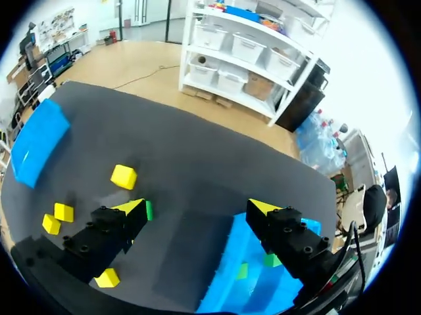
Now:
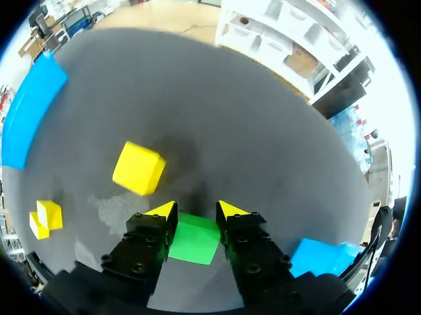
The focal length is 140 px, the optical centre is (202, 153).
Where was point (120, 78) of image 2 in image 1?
[109, 130]
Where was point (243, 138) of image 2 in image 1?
[177, 158]
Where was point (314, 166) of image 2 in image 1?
[232, 167]
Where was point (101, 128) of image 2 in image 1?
[102, 159]
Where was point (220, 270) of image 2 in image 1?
[174, 236]
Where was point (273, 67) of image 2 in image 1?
[233, 98]
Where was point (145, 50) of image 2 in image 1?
[122, 110]
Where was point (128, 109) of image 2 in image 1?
[116, 149]
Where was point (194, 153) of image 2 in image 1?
[151, 168]
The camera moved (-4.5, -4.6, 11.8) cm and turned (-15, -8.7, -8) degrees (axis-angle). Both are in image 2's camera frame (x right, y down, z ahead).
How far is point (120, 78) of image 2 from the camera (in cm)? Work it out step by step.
Match in image 1: (109, 130)
Lens distortion: too large to triangulate
Depth ≈ 14.3 cm
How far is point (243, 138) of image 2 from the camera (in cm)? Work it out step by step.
Match in image 1: (177, 158)
Lens distortion: small
Without the rotation = (177, 158) rotated by (15, 8.7, 8) degrees = (200, 119)
Parallax in x = 200 - 243 = -43 px
Pixels from centre = 200 - 202 = -2 px
Depth = (focal length × move right - pixels from centre × move ahead) / parallax = (140 × (-4.5) - (-2) × 11.8) / (-43) = (-630 - (-23.6)) / (-43) = -606.4 / (-43) = 14.1 cm
